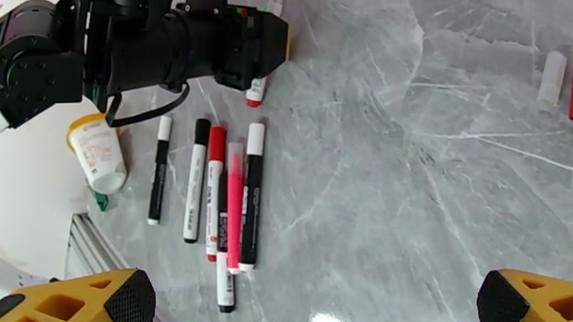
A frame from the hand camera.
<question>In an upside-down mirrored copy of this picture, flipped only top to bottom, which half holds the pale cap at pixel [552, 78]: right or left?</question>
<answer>Right.</answer>
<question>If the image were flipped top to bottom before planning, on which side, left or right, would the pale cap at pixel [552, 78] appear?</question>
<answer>Right.</answer>
